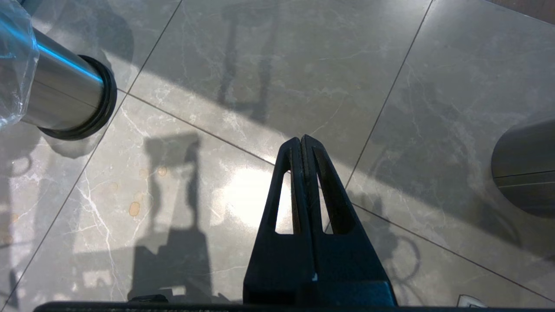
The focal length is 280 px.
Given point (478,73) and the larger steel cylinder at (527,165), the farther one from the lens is point (478,73).
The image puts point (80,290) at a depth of 64 cm.
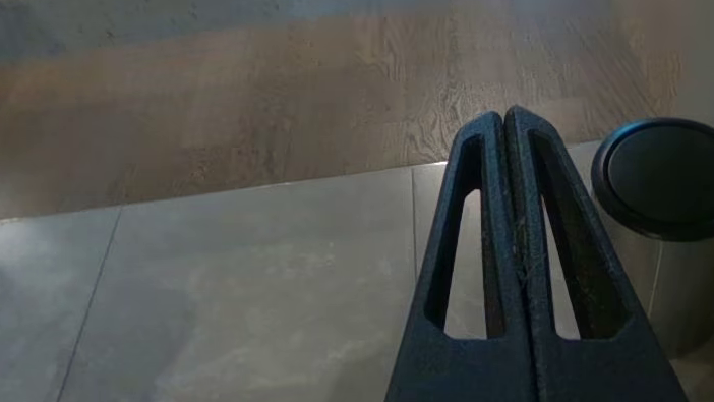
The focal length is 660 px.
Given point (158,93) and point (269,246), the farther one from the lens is point (158,93).
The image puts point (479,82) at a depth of 138 cm.
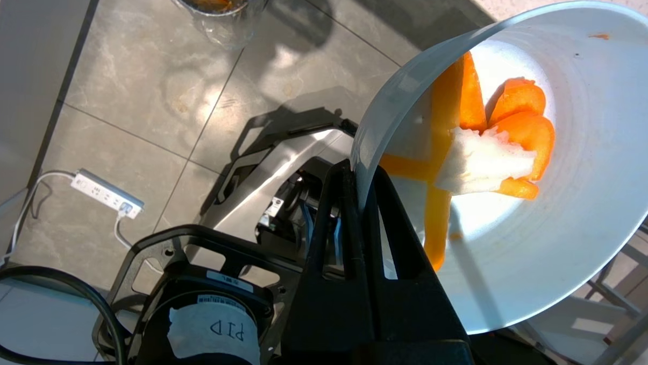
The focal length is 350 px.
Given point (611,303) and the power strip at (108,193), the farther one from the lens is point (611,303).
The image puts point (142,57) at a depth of 98 cm.
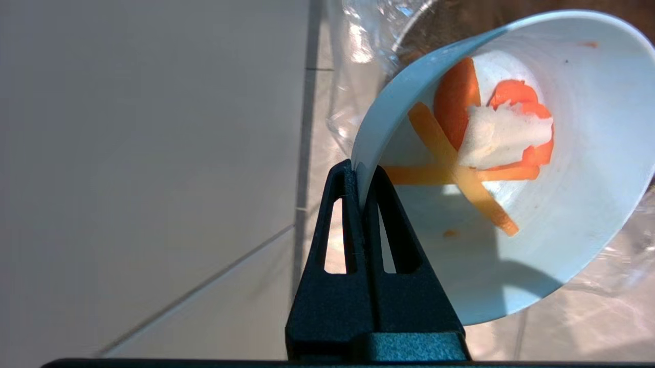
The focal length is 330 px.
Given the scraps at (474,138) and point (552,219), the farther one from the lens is point (552,219).
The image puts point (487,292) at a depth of 15 cm.
